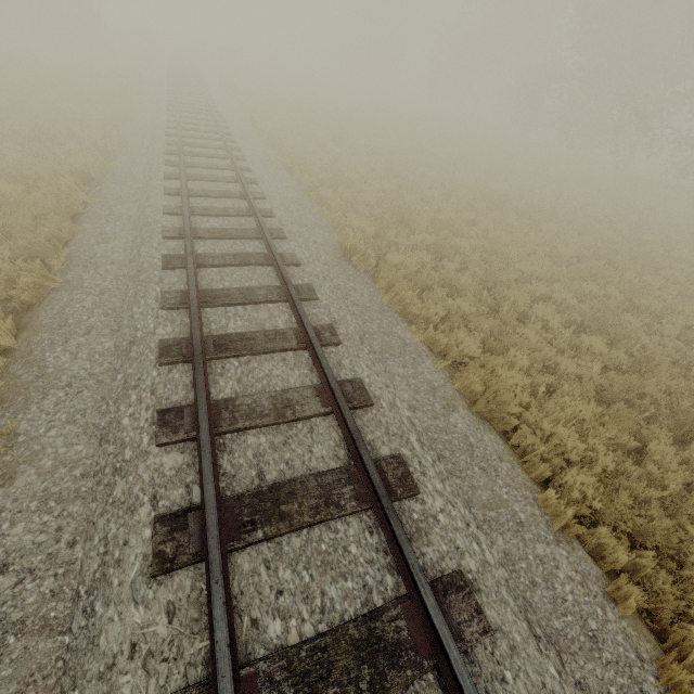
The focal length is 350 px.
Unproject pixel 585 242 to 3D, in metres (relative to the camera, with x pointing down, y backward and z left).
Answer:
(-3.76, -12.45, -8.54)

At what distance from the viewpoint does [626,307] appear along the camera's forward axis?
878 cm

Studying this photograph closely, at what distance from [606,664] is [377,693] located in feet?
6.77

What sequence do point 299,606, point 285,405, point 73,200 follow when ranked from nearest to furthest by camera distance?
1. point 299,606
2. point 285,405
3. point 73,200

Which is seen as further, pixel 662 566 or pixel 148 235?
pixel 148 235

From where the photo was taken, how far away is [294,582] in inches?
114

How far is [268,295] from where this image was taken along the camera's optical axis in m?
5.91

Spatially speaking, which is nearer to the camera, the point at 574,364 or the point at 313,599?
the point at 313,599

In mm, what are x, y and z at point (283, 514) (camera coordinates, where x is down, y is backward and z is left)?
(1561, -3232, 591)

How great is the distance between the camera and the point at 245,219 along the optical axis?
826 centimetres

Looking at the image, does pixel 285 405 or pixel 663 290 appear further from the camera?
pixel 663 290

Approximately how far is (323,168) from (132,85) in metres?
14.7

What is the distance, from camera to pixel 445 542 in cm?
333

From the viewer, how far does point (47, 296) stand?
18.0ft

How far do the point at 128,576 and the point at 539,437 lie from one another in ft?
17.7

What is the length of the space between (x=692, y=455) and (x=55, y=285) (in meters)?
10.1

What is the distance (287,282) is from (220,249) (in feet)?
6.46

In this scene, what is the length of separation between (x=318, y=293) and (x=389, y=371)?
2075 mm

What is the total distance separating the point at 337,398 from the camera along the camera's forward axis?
13.7 feet

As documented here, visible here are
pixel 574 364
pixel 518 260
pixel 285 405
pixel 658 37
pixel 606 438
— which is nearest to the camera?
pixel 285 405
